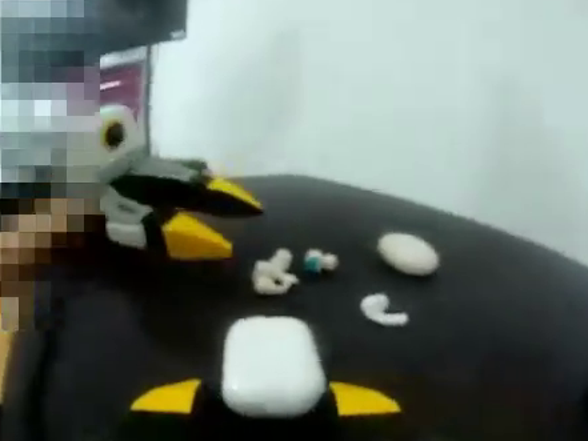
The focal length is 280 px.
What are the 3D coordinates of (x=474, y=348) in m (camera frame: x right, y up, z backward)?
(0.121, -0.078, -0.144)

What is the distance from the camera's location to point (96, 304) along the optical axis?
0.163m

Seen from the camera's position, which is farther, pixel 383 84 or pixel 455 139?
pixel 383 84

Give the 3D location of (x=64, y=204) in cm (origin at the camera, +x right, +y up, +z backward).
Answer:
(-20.1, 2.2, -19.1)

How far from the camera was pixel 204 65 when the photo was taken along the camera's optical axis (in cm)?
118.7

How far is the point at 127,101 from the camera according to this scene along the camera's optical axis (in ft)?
1.956

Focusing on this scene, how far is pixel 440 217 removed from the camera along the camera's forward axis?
0.477m

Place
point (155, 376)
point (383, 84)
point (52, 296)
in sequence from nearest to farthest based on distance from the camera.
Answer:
1. point (155, 376)
2. point (52, 296)
3. point (383, 84)

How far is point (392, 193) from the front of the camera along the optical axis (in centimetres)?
66.0

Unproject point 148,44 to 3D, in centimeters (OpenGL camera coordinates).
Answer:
(-33.2, 44.5, -52.5)

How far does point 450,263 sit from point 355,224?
14.5 centimetres

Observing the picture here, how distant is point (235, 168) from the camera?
1.153 m

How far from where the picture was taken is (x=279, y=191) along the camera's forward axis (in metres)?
0.595

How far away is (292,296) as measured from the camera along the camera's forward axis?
200 mm

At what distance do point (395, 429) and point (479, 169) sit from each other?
22.58 inches

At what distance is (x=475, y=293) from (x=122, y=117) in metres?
0.342

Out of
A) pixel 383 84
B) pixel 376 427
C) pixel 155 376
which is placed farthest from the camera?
pixel 383 84

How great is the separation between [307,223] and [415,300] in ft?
0.656

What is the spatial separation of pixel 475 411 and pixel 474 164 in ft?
1.733

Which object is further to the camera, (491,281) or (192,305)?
(491,281)

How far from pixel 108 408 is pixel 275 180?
674 mm

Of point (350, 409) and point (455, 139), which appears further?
point (455, 139)

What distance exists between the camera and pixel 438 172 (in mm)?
560
